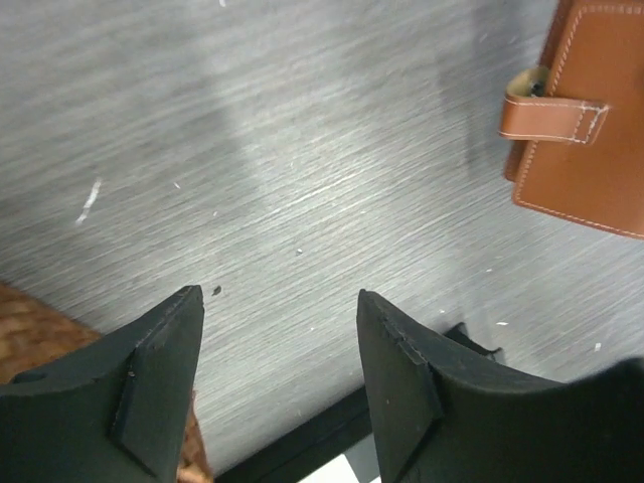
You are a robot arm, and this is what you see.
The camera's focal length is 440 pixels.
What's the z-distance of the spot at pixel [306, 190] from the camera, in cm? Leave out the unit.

24.3

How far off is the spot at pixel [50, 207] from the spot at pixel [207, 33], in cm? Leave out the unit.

11.0

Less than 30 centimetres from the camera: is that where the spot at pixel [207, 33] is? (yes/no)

Yes.

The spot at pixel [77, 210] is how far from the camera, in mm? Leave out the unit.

197

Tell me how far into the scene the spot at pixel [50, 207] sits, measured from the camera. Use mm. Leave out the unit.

192

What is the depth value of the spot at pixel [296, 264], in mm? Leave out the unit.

254

